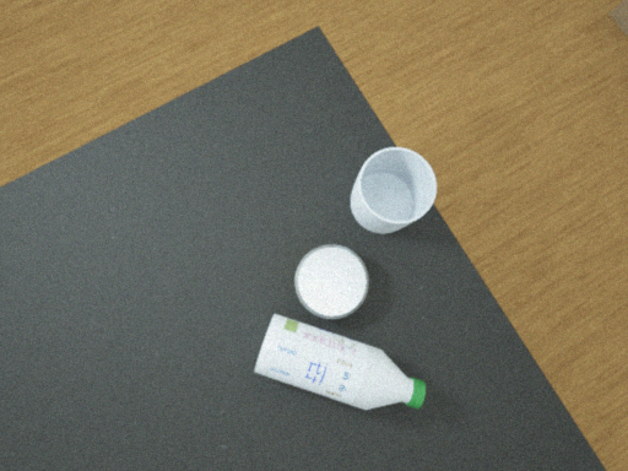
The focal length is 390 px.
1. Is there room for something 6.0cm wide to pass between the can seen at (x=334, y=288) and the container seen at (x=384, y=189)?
No.
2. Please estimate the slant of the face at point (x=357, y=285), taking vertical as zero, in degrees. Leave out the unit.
90
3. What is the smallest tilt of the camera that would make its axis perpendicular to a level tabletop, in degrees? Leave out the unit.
9
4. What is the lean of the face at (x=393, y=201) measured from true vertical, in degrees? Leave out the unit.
90
